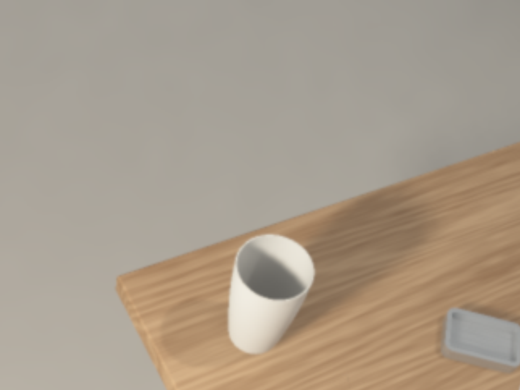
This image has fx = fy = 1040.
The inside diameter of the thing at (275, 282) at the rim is 7 cm.
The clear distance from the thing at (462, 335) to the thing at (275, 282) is 17 cm.
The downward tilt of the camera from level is 51°.
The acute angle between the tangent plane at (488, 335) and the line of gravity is 89°.
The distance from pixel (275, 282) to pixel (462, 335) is 22 cm.
